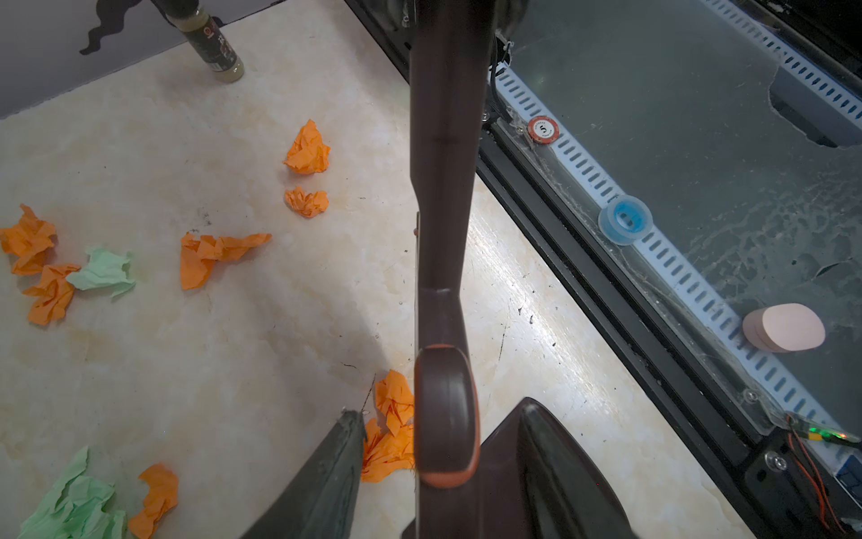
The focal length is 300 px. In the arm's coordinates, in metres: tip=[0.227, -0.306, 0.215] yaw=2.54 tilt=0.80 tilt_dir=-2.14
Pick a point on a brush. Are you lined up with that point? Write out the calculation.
Brush: at (446, 234)
Spot straight below the gripper: (432, 431)
Error right in the picture ≈ 0.006 m
Error up in the picture ≈ 0.055 m
Picture right, in the arm's axes = (cos(yaw), sin(yaw)) = (cos(2.54), sin(2.54)) = (-0.824, 0.566)
Picture up, in the arm's axes = (-sin(yaw), cos(yaw)) = (-0.566, -0.824)
Move = error right * picture right + error up * picture up = 0.006 * (-0.824, 0.566) + 0.055 * (-0.566, -0.824) = (-0.036, -0.042) m
Target = tip + move = (0.227, -0.306) + (-0.036, -0.042) = (0.191, -0.348) m
Distance to move = sqrt((-0.036)^2 + (-0.042)^2) = 0.055 m
Lined up (within 0.02 m)? 0.055 >= 0.02, so no
